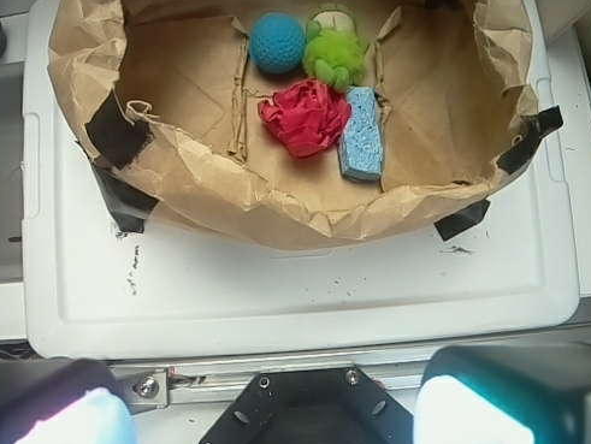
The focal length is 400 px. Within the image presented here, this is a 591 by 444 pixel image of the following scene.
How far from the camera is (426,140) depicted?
30.2cm

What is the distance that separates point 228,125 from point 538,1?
0.876 feet

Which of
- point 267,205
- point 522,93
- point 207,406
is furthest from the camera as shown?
point 207,406

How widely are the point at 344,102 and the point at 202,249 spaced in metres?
0.143

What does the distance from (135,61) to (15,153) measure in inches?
4.94

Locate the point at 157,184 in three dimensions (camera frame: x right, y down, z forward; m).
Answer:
(-0.065, -0.018, 0.183)

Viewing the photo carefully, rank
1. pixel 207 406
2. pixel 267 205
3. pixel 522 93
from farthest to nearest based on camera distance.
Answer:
pixel 207 406 → pixel 522 93 → pixel 267 205

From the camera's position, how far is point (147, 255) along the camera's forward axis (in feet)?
0.922

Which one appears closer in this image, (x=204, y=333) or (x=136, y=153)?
(x=136, y=153)

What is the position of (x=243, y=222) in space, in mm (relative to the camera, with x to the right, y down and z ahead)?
(-23, 0, 180)

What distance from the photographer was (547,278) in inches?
11.75

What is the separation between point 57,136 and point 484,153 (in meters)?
0.310

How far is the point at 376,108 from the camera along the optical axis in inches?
12.06

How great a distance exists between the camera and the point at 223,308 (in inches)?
10.98

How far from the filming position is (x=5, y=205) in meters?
0.294

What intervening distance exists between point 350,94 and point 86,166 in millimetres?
204

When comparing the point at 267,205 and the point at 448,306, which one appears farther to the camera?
the point at 448,306

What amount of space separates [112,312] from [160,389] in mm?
65

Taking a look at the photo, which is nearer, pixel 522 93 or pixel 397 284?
pixel 522 93

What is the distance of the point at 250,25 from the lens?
30.8 cm

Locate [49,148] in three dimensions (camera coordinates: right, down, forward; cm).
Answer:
(-18.8, -5.8, 28.9)

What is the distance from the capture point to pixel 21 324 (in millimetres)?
272

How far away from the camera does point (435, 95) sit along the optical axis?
30.8 centimetres
